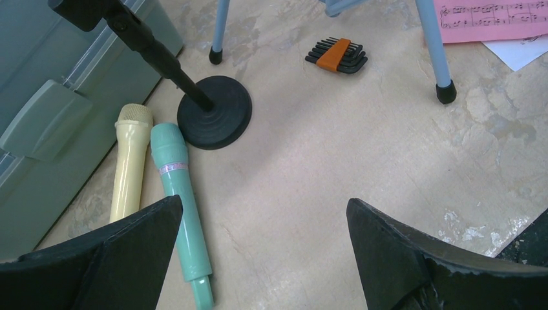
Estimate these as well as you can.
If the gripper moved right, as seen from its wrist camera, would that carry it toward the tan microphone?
no
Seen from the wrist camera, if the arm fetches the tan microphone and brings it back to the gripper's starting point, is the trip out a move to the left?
yes
